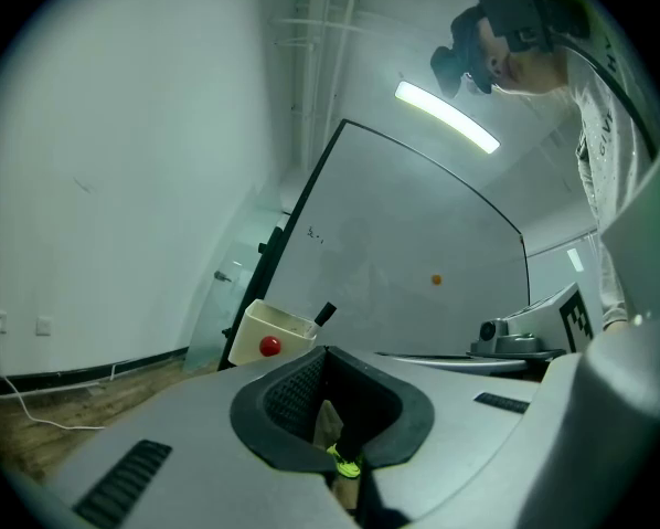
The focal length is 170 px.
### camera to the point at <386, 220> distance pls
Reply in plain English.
0.47 m or so.

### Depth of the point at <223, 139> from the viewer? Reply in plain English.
Estimated at 1.15 m.

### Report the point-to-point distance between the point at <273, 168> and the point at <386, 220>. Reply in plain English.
Just about 2.47 m.

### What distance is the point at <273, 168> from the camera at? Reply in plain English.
Maybe 2.27 m.

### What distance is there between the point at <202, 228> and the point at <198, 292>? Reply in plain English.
Just about 0.73 m.

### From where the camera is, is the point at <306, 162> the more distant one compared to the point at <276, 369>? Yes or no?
Yes.

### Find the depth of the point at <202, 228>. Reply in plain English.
1.37 m from the camera.

